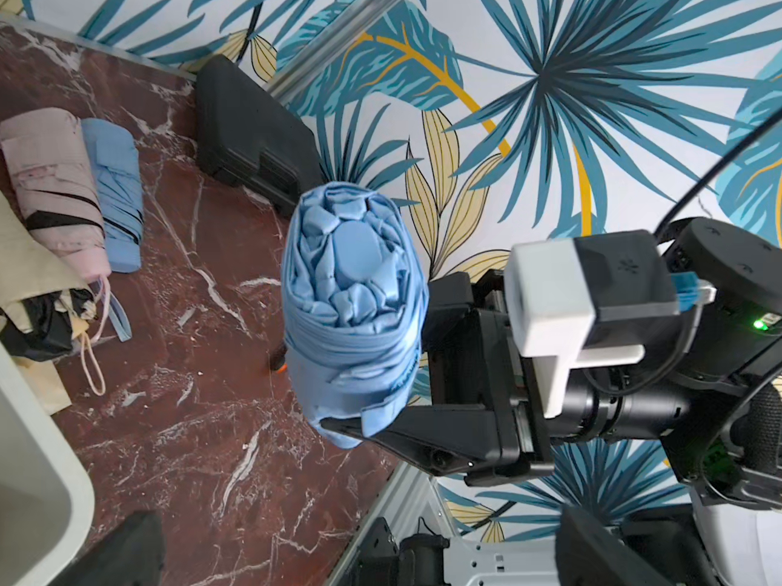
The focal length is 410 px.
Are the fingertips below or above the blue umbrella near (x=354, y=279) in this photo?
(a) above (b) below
(b) below
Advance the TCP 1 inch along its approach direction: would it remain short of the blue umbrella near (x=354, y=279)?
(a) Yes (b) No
(a) Yes
